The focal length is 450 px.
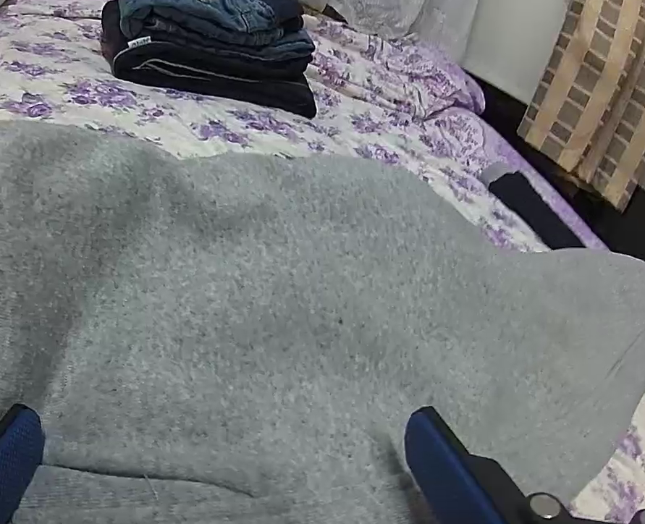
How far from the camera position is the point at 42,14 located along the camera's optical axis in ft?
1.632

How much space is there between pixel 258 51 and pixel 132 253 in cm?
42.5

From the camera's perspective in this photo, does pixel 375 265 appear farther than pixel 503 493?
Yes

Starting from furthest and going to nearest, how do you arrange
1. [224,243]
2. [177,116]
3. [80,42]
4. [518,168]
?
[518,168] > [80,42] > [177,116] > [224,243]

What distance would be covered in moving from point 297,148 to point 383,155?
0.496 ft

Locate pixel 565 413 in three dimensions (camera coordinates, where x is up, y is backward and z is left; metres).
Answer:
(-0.059, -0.158, -0.104)

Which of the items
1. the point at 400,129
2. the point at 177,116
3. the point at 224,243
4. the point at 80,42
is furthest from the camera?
the point at 400,129

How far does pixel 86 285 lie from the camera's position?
111 mm

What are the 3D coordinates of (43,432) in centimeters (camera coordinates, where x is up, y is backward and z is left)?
(-4.3, -9.0, 6.8)

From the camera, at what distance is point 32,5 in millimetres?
490

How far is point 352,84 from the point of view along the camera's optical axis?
0.733 m

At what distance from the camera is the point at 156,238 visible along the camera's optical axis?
0.129m

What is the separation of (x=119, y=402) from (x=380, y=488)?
77 mm

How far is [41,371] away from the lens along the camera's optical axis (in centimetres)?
9.5

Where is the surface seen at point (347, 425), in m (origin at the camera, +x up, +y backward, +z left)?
(-0.048, -0.125, -0.009)

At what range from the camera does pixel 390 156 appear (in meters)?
0.523

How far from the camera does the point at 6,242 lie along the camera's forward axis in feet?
0.299

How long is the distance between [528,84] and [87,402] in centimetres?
122.0

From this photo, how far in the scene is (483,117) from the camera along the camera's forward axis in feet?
3.234

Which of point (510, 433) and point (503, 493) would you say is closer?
point (503, 493)

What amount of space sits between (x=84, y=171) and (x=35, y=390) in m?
0.065

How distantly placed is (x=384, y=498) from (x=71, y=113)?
320 millimetres

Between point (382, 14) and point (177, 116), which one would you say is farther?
point (382, 14)
